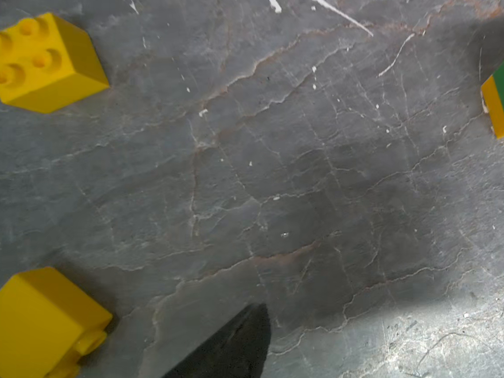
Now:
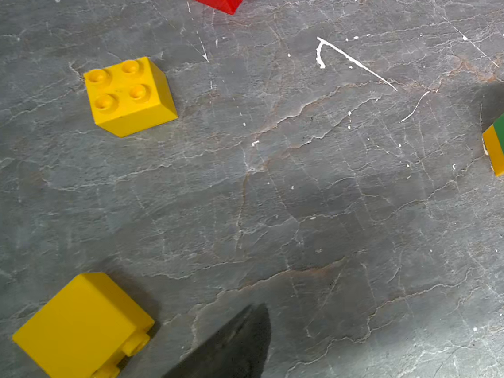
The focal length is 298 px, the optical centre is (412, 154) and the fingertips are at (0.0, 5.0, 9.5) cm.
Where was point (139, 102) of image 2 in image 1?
[49, 72]
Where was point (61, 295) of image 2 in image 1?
out of view
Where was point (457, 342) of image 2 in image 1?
[445, 329]
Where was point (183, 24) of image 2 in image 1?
out of view
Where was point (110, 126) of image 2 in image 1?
[23, 103]
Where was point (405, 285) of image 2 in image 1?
[385, 270]
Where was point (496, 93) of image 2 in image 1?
[501, 31]
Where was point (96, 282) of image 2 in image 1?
[34, 282]
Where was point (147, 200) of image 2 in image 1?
[88, 186]
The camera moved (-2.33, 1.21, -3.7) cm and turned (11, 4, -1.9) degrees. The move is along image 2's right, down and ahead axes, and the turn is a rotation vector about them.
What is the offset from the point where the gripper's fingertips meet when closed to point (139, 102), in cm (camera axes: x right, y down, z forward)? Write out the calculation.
Same point in image 1: (49, 72)
Lens distortion: small
Corrected for the turn = (49, 72) rotated by (-11, -4, 1.9) degrees = (11, 114)
Disparity in x = 11 - 139 = -128 px
Pixels from centre = 11 - 412 = -401 px
Depth = (focal length * move right - pixels from centre * move ahead) / disparity = (298 * (-2.33) - (-401) * (-3.7)) / (-128) = (-694.34 - 1483.7) / (-128) = -2178.04 / (-128) = 17.0 cm
Right of the camera ≈ -15.6 cm
Down from the camera ≈ -2.8 cm
Offset = (right, down, depth) - fingertips = (-15.6, -2.8, 17.0) - (0.0, 5.0, 9.5) = (-15.6, -7.8, 7.5) cm
Is that point where the fingertips would close? no
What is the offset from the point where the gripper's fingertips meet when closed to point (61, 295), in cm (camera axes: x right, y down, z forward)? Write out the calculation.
Same point in image 1: out of view, so can't triangulate
Depth by eye ≈ 13.9 cm
Right of the camera ≈ -16.4 cm
Down from the camera ≈ 6.2 cm
Offset = (right, down, depth) - fingertips = (-16.4, 6.2, 13.9) - (0.0, 5.0, 9.5) = (-16.4, 1.2, 4.4) cm
Is that point where the fingertips would close? no
